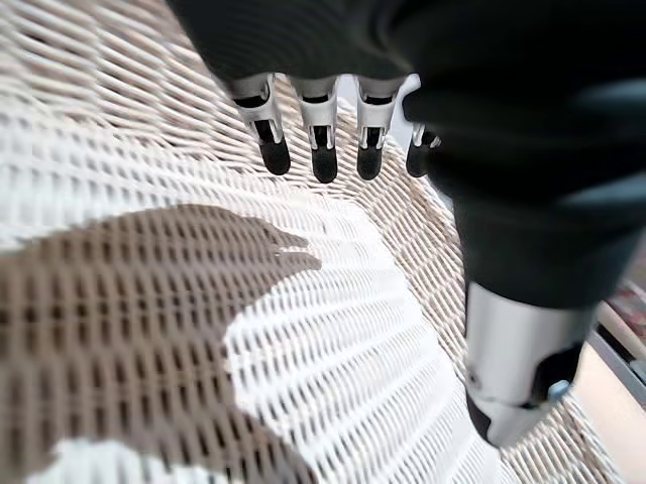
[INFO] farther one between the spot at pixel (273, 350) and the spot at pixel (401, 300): The spot at pixel (401, 300)
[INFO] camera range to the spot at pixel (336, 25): 6.3 centimetres
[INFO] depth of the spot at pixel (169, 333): 11.3 centimetres
